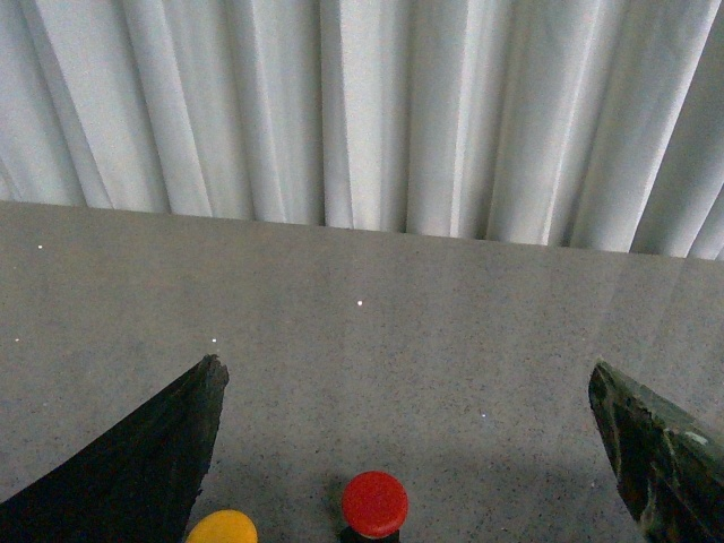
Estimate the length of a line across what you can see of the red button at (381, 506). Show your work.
True size ≈ 3.6 cm
Edges: (342, 506), (407, 506)
Size in the image = 407 - 342 = 65 px
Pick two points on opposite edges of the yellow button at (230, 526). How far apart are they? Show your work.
True size ≈ 3.1 cm
Edges: (196, 526), (253, 526)
Size in the image = 253 - 196 = 57 px
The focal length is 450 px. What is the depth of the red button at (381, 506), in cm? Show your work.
Distance from the camera = focal length · true size / size in the image = 450 · 3.6 / 65 = 24.9 cm
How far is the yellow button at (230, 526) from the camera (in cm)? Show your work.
Distance from the camera = focal length · true size / size in the image = 450 · 3.1 / 57 = 24.5 cm
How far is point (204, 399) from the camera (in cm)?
8.8
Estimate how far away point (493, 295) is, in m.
0.559
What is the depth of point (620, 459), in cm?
8.6
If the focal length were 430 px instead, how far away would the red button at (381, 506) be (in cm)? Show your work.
Distance from the camera = focal length · true size / size in the image = 430 · 3.6 / 65 = 23.8 cm
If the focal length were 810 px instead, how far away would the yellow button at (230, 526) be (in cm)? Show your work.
Distance from the camera = focal length · true size / size in the image = 810 · 3.1 / 57 = 44.1 cm
